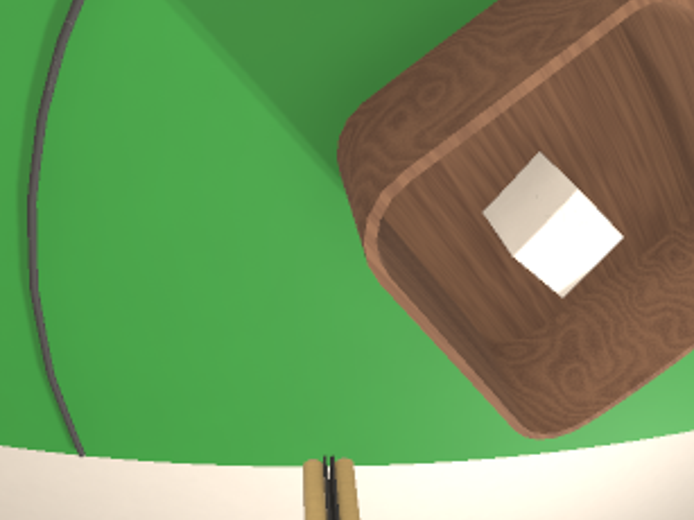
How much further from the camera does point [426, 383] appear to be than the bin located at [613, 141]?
81 mm
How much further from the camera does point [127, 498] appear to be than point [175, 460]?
1497 mm
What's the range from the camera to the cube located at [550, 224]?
260 mm
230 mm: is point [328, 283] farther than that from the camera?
yes
